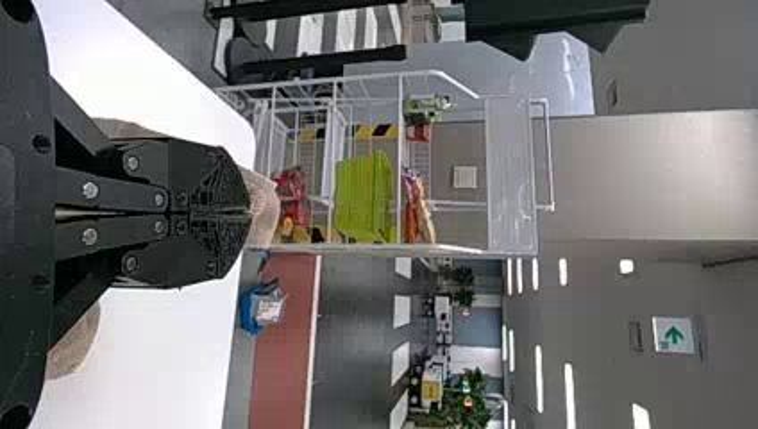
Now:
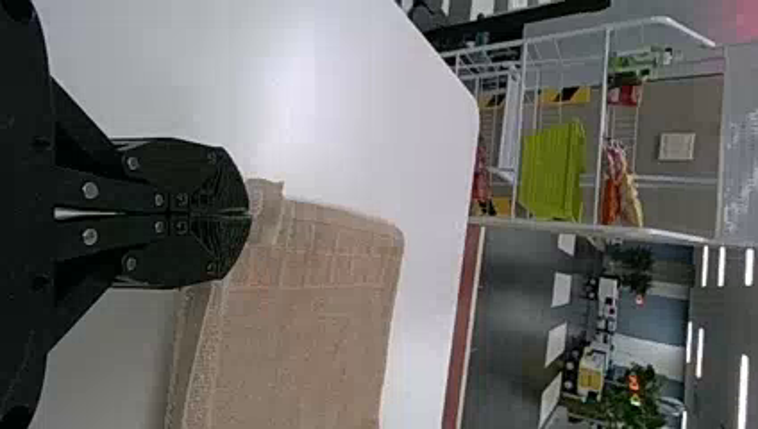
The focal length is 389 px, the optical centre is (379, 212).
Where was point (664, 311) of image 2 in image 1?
[485, 320]
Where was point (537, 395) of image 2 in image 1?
[385, 416]
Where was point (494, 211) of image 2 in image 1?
[321, 239]
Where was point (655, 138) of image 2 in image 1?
[449, 170]
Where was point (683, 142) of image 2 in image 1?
[469, 173]
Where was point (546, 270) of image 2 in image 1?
[386, 294]
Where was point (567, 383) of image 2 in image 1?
[413, 398]
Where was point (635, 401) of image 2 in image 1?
[468, 402]
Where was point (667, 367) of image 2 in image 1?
[490, 367]
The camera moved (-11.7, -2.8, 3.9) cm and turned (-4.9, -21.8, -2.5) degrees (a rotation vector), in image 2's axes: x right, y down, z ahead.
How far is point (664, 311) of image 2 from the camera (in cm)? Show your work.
In image 1: (485, 320)
Lens distortion: small
Without the rotation = (485, 320) rotated by (4.9, 21.8, 2.5) degrees = (662, 311)
Parallax in x = 662 − 664 = -2 px, too small to triangulate
Estimated depth ≈ 1052.4 cm
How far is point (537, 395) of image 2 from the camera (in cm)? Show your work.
In image 1: (385, 416)
Lens distortion: small
Without the rotation = (385, 416) rotated by (4.9, 21.8, 2.5) degrees = (529, 392)
Parallax in x = 529 − 537 = -8 px, too small to triangulate
Estimated depth ≈ 551.8 cm
